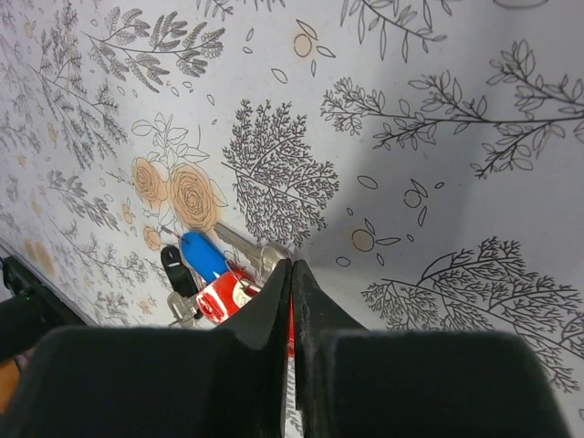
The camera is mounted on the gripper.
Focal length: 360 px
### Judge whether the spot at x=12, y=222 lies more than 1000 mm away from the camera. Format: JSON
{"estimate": false}

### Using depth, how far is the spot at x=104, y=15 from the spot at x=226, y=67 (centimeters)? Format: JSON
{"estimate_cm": 9.1}

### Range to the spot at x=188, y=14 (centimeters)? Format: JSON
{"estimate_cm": 14.8}

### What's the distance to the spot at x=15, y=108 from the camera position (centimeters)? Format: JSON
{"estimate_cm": 29.2}

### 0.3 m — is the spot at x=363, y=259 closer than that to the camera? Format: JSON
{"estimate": true}

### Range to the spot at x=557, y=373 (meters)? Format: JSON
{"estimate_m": 0.107}

